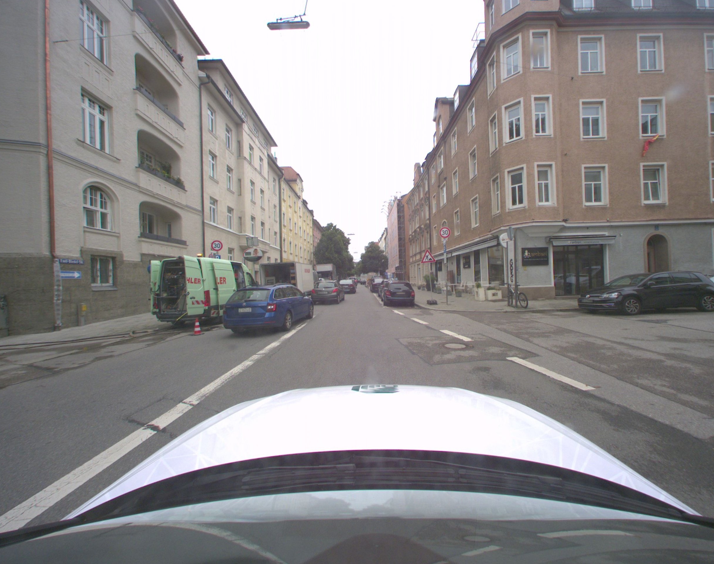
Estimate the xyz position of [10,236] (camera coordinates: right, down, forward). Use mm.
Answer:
(-12121, -1601, 10589)

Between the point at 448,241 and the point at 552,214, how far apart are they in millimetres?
12348

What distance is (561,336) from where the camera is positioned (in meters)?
6.49

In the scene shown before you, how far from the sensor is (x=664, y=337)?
592 cm

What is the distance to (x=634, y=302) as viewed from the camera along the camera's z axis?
30.1ft

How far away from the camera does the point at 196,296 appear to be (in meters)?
10.1

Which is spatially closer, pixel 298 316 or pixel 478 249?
pixel 298 316

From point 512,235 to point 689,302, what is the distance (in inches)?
236

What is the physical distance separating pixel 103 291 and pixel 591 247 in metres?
23.4

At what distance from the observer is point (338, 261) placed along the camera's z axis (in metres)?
60.4

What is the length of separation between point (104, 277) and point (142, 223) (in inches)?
160

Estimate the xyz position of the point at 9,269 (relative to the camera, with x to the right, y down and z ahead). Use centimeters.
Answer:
(-1206, -44, 1053)

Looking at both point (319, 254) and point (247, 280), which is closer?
point (247, 280)

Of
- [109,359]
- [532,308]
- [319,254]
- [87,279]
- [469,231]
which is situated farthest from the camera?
[319,254]

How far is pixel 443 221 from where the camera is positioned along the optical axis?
27.1m

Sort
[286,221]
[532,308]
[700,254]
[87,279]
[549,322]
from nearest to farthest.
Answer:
[549,322] → [532,308] → [87,279] → [700,254] → [286,221]

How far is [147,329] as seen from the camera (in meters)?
10.6

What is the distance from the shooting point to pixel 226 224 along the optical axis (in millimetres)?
24600

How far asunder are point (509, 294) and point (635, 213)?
8.47m

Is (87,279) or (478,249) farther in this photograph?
(478,249)

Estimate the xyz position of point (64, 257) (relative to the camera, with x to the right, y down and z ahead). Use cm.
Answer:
(-1122, -96, 1152)

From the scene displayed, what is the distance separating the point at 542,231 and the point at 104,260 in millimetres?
20793

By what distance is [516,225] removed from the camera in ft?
45.9
